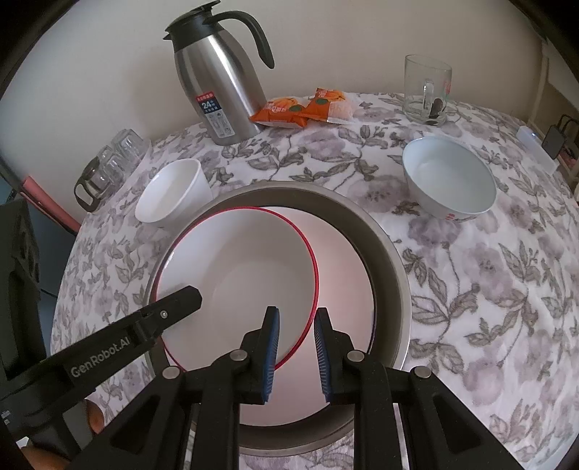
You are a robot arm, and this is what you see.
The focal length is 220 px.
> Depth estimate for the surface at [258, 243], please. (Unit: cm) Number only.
17
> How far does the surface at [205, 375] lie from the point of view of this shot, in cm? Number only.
7
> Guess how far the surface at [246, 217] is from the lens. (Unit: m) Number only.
0.16
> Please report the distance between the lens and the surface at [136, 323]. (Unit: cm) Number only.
8
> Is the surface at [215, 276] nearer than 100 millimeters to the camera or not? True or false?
False.
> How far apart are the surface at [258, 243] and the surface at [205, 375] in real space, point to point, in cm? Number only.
11
